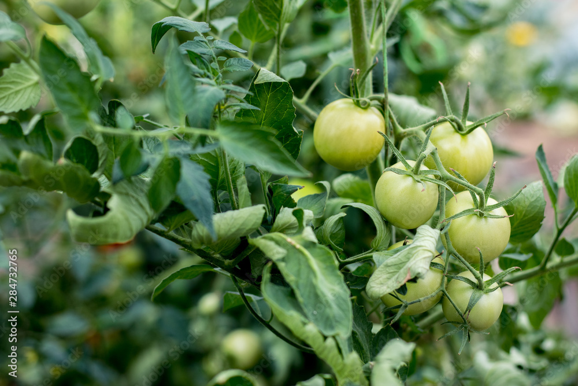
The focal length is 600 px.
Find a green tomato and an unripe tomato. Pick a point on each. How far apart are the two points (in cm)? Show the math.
Green tomato: pixel (477, 230), depth ≈ 47.9 cm
Unripe tomato: pixel (418, 289), depth ≈ 47.4 cm
Gap in the image plane ≈ 6.6 cm
Depth gap = 47.9 − 47.4 = 0.5 cm
Total distance = √(gap in the image plane² + depth gap²) = √(6.6² + 0.5²) = 6.6 cm
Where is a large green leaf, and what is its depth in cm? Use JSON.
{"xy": [311, 279], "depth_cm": 41.5}
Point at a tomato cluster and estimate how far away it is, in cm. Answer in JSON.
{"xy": [422, 199], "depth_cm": 47.7}
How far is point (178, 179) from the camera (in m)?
0.40
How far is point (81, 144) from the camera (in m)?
0.43
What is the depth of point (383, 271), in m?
0.45
